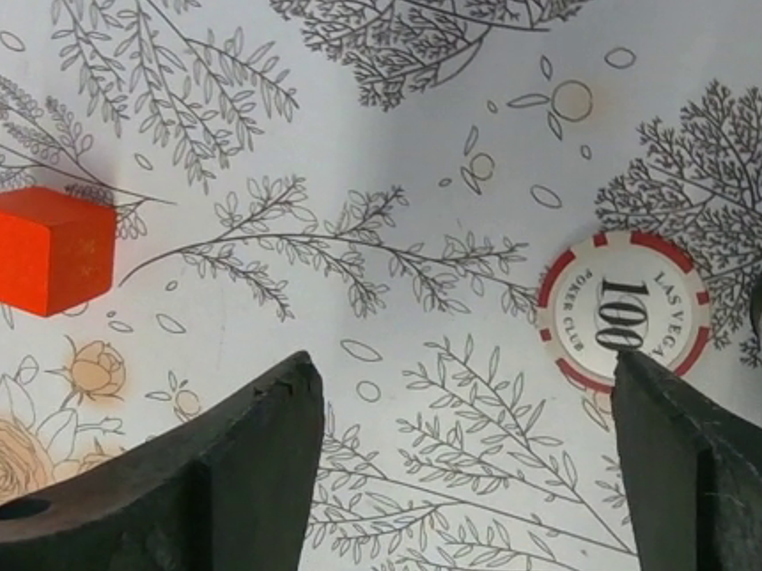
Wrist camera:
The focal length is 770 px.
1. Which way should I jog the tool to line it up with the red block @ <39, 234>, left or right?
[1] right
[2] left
[2] left
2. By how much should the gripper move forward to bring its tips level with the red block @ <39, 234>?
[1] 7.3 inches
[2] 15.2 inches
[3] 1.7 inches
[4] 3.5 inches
[3] 1.7 inches
